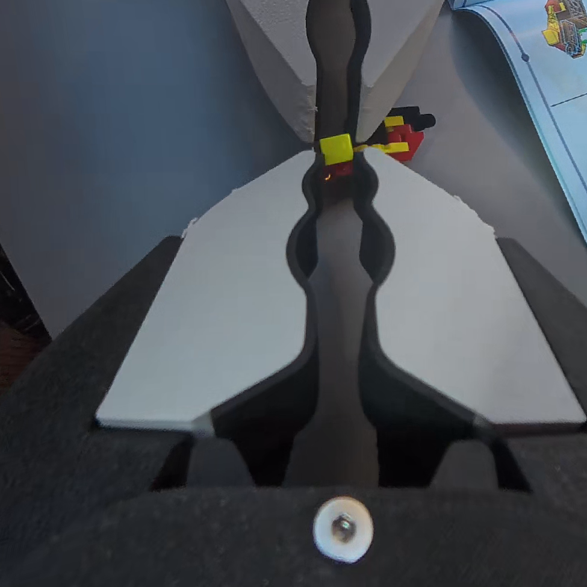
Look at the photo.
Query: what depth is the point at <248, 392> at
[centimetres] Reply in plain English.
Result: The point at <248, 392> has a depth from the camera of 7.1 centimetres.
Query: what depth is the point at <35, 11> at
[centimetres] Reply in plain English.
Result: The distance from the camera to the point at <35, 11> is 18.3 centimetres.
Query: Given the point at <59, 501> and the point at <345, 233>, return the one closer to the camera. Reply in plain English.
Result: Between the point at <59, 501> and the point at <345, 233>, the lens is nearest to the point at <59, 501>.
Query: Range to the point at <518, 136>, in centimetres? Reply in plain English.
Result: The point at <518, 136> has a depth from the camera of 18.2 centimetres.
Query: How far is it from the point at <518, 136> over to the point at <35, 11>, in centimetres? Reply in plain English.
Result: The Euclidean distance from the point at <518, 136> to the point at <35, 11> measures 19.9 centimetres.
Query: Can you tell how far the point at <322, 319> is from the camera, in centimetres? Reply in plain English.
Result: The range from the camera to the point at <322, 319> is 16.7 centimetres.
